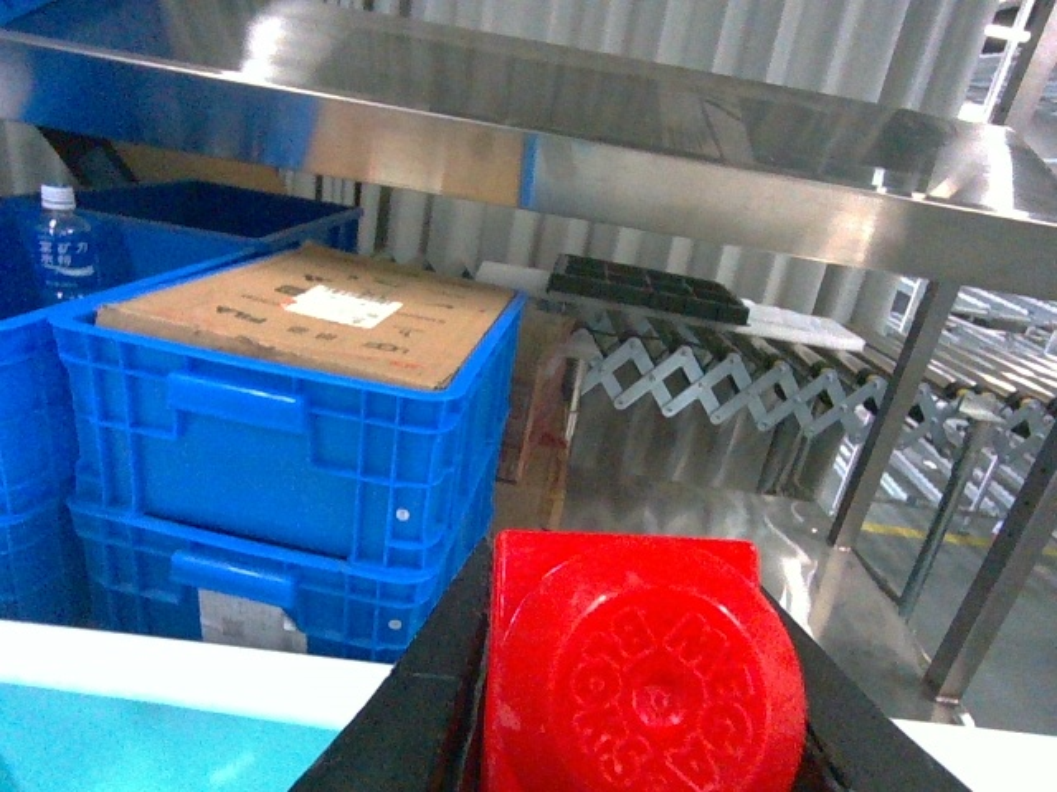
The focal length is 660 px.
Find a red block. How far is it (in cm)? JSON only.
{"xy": [644, 669], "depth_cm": 6.4}
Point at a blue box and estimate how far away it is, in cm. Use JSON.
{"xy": [152, 565], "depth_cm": 55.8}
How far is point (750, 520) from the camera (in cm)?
135.2
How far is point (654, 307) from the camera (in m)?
1.535
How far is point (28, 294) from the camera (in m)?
0.848
